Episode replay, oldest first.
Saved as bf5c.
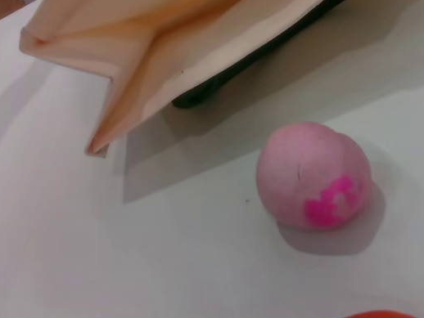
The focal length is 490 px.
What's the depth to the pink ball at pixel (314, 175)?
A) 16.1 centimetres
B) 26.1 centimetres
B
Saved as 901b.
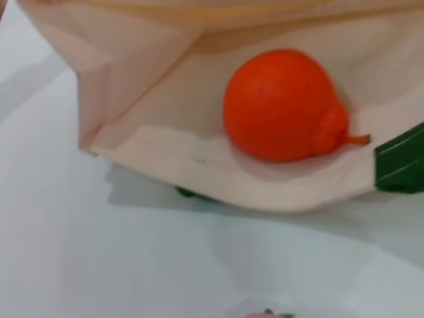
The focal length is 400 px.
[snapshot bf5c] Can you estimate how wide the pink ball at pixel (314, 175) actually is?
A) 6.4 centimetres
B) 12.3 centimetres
A
